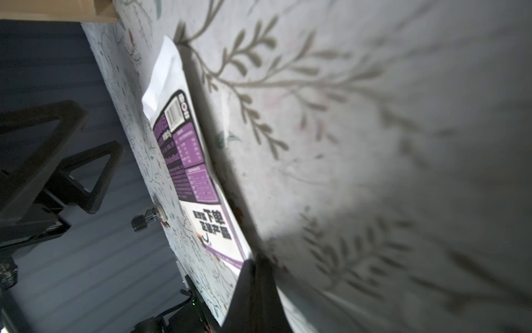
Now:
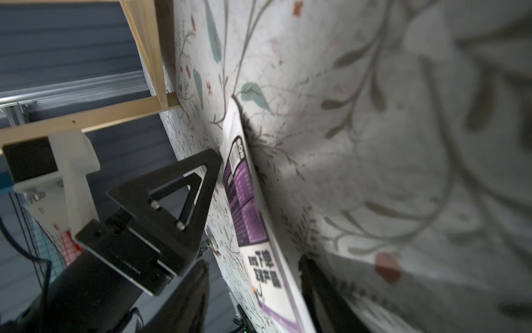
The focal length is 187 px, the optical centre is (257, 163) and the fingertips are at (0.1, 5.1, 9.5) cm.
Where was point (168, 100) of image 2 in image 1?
[96, 3]
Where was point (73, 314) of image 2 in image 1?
out of view
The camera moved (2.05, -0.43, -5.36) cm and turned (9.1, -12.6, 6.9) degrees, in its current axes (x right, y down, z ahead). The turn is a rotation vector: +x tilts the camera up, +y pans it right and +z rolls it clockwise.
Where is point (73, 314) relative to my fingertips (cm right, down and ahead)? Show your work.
Match in image 1: out of view, so can't triangulate
Depth by eye ≈ 13.2 cm
Right of the camera ≈ -13.0 cm
Down from the camera ≈ 10.0 cm
Offset = (right, down, depth) − fingertips = (-13.0, 10.0, 13.2) − (0.1, 5.1, 9.5) = (-13.1, 4.9, 3.7) cm
Between the fingers? no
